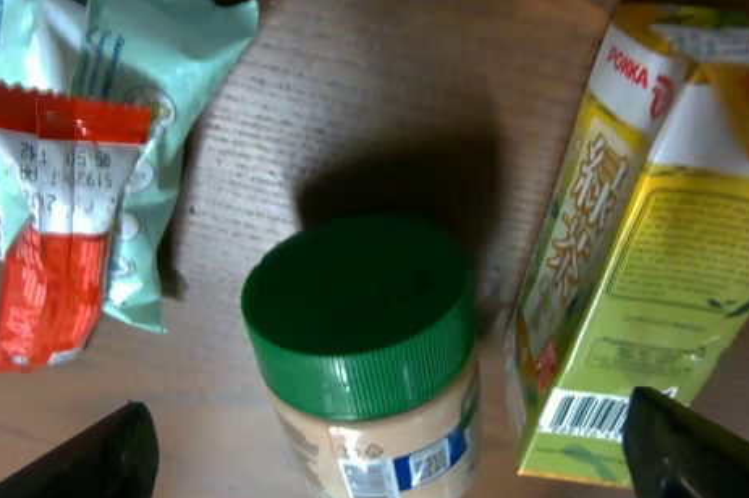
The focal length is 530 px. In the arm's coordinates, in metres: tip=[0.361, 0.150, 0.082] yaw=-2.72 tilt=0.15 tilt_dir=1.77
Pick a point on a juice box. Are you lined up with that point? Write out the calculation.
Juice box: at (727, 126)
Where the gripper would land: (388, 228)
Error right in the picture: about 0.066 m
Error up in the picture: about 0.046 m
Picture right, in the arm's axes = (cos(yaw), sin(yaw)) = (cos(-2.72), sin(-2.72)) = (-0.912, -0.409)
Picture up, in the arm's axes = (-sin(yaw), cos(yaw)) = (0.409, -0.912)
Move = error right * picture right + error up * picture up = 0.066 * (-0.912, -0.409) + 0.046 * (0.409, -0.912) = (-0.041, -0.069) m
Goal = tip + move = (0.361, 0.150) + (-0.041, -0.069) = (0.320, 0.081) m
Distance to move = sqrt((-0.041)^2 + (-0.069)^2) = 0.080 m
Lined up (within 0.02 m)? 0.080 >= 0.02, so no
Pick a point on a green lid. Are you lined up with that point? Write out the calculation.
Green lid: at (356, 301)
Where the gripper would land: (388, 228)
Error right in the picture: about -0.007 m
Error up in the picture: about -0.007 m
Picture right, in the arm's axes = (cos(yaw), sin(yaw)) = (cos(-2.72), sin(-2.72)) = (-0.912, -0.409)
Picture up, in the arm's axes = (-sin(yaw), cos(yaw)) = (0.409, -0.912)
Move = error right * picture right + error up * picture up = -0.007 * (-0.912, -0.409) + (-0.007) * (0.409, -0.912) = (0.004, 0.009) m
Goal = tip + move = (0.361, 0.150) + (0.004, 0.009) = (0.365, 0.159) m
Distance to move = sqrt(0.004^2 + 0.009^2) = 0.010 m
Lined up (within 0.02 m)? 0.010 < 0.02, so yes
